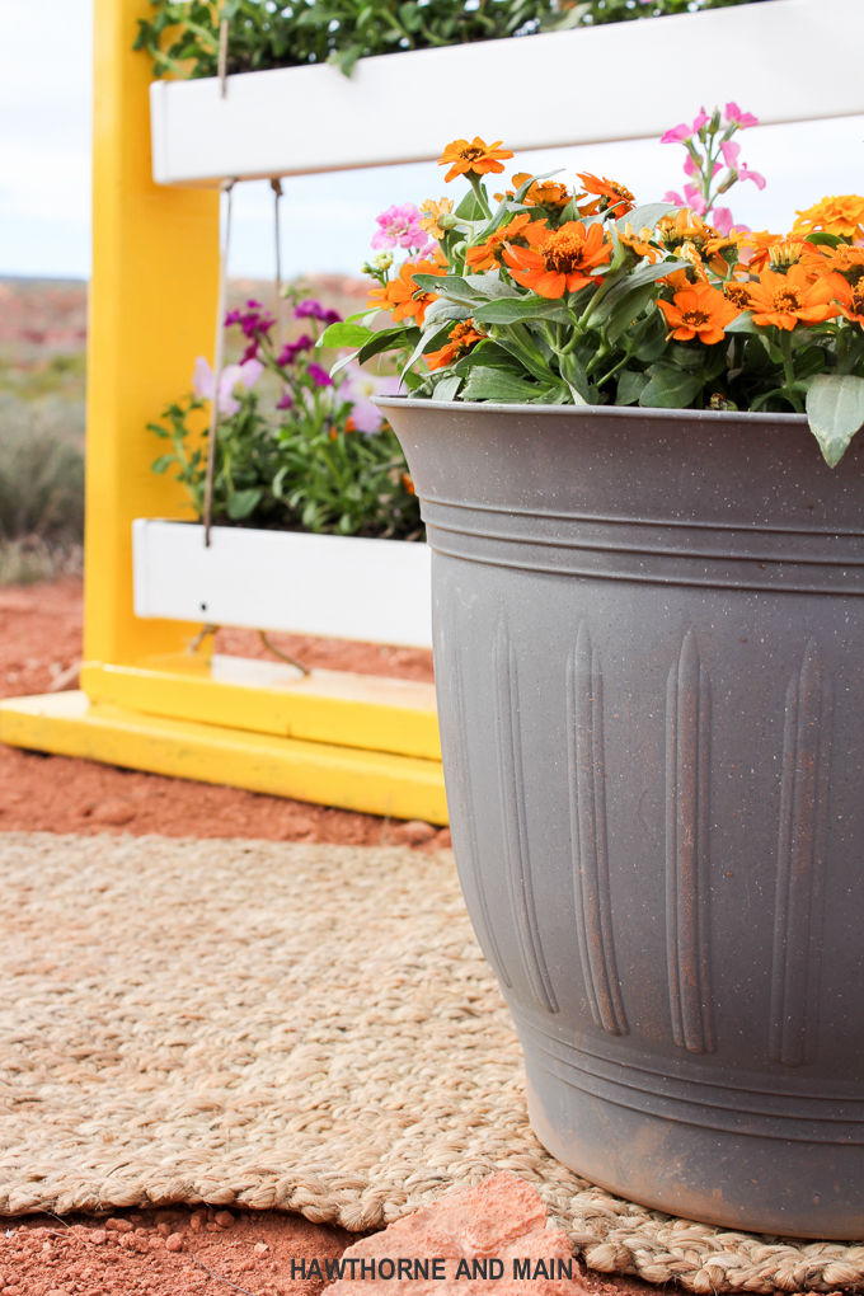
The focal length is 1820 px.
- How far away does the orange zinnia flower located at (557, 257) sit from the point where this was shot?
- 35.9 inches.
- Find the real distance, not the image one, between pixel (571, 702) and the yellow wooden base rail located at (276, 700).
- 30.8 inches.
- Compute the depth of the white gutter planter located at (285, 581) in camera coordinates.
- 65.6 inches.
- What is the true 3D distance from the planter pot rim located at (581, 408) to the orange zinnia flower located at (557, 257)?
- 3.0 inches.
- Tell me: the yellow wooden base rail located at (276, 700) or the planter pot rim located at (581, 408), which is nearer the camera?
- The planter pot rim.
